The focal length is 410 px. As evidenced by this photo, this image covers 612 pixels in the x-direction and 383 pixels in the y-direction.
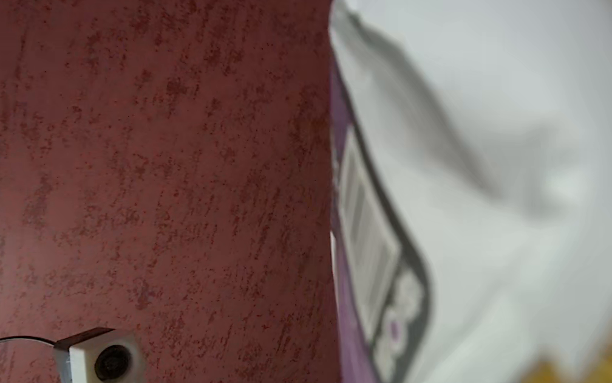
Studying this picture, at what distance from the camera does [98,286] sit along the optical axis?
62.6 cm

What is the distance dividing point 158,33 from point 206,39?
57mm

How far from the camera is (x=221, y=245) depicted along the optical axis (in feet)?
2.198

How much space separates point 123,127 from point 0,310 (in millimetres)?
275

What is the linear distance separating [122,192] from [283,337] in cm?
33.5

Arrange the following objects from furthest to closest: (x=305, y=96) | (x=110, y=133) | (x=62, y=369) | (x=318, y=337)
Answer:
(x=318, y=337) > (x=305, y=96) > (x=110, y=133) > (x=62, y=369)

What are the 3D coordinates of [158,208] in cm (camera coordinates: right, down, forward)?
(-20.4, 2.7, 63.4)

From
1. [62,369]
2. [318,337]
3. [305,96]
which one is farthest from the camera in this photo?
[318,337]

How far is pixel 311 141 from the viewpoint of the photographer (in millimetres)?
686

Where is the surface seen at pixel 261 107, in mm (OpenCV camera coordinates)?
(-60, -112, 654)

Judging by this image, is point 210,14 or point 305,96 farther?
point 305,96

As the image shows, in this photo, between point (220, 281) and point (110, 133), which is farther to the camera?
point (220, 281)

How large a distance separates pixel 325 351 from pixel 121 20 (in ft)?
1.874

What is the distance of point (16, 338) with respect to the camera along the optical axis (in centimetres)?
60.9

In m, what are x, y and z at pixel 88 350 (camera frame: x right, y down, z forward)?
(-0.127, 0.090, 0.261)

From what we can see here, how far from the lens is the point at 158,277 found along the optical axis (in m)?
0.649

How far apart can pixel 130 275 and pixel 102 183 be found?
0.412 feet

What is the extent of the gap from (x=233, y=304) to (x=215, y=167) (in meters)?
0.211

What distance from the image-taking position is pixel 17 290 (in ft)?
1.968

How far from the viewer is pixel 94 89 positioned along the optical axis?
589mm

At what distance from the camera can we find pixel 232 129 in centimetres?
64.6

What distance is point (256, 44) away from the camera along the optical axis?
2.092ft

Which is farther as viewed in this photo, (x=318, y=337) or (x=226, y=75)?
(x=318, y=337)
